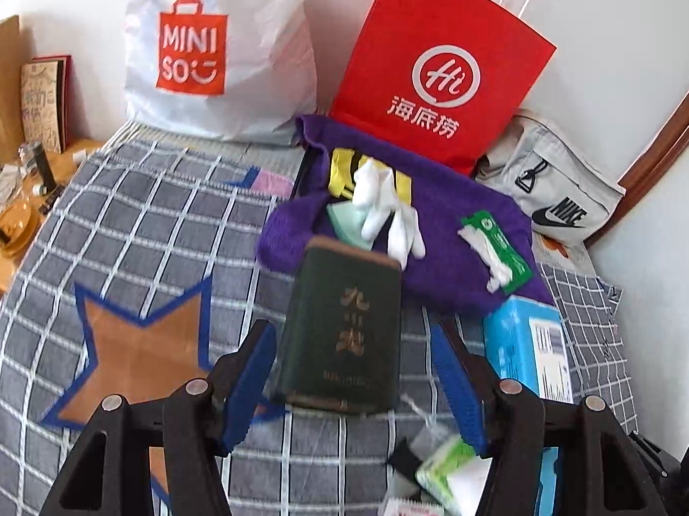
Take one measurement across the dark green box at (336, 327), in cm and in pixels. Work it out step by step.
Actual size ≈ 8.0 cm
Edges: (286, 316), (400, 343)
Apparent size = √((400 - 286)² + (343 - 316)²) = 117 px
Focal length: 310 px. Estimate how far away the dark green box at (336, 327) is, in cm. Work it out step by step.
Distance from the camera = focal length × actual size / apparent size = 310 × 8.0 / 117 = 21.2 cm
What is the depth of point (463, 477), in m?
0.180
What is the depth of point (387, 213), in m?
0.286
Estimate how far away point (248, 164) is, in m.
0.335
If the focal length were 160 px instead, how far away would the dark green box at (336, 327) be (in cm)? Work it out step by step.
Distance from the camera = focal length × actual size / apparent size = 160 × 8.0 / 117 = 10.9 cm
